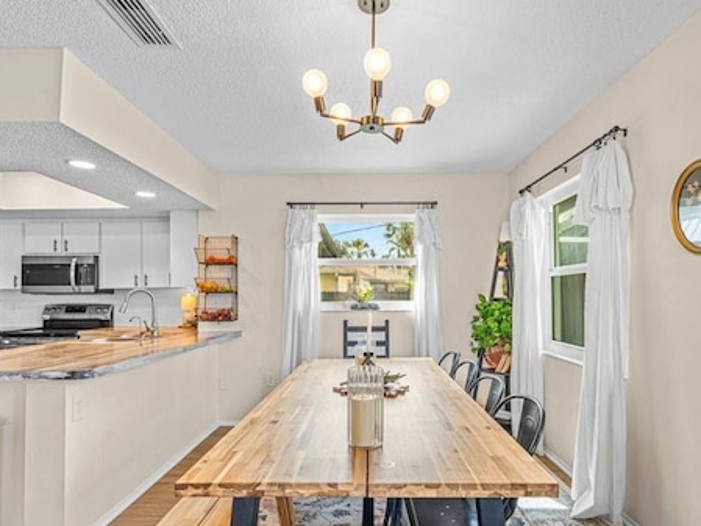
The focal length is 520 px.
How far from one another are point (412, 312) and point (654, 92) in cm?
312

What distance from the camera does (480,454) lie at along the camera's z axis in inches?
63.6

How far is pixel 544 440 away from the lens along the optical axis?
425 cm

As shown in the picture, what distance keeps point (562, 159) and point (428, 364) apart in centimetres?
183

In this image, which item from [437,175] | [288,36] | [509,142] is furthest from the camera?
[437,175]

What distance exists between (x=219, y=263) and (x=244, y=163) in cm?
104

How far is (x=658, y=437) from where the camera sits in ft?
8.31

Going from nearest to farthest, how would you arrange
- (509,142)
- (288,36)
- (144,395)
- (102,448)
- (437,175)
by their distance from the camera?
(288,36) < (102,448) < (144,395) < (509,142) < (437,175)

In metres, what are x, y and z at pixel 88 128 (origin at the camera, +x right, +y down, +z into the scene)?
(-1.43, -0.73, 2.92)

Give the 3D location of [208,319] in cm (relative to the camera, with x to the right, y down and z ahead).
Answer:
(-142, 57, 523)

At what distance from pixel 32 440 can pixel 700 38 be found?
3.77 m

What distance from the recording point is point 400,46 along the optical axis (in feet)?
8.63

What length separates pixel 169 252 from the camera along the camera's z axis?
5.66 m

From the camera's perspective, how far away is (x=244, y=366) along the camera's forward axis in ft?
17.2

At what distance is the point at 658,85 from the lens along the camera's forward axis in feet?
8.55

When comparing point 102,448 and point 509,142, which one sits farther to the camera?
point 509,142

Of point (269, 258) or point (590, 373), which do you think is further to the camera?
point (269, 258)

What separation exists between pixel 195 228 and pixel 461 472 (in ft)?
14.8

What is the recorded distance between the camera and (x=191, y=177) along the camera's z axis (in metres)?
4.61

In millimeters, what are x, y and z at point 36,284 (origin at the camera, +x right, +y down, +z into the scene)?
(-3421, 248, 5771)

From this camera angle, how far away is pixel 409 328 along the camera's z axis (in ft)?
17.3

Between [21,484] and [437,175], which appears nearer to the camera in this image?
[21,484]

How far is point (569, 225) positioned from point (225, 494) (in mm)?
3565
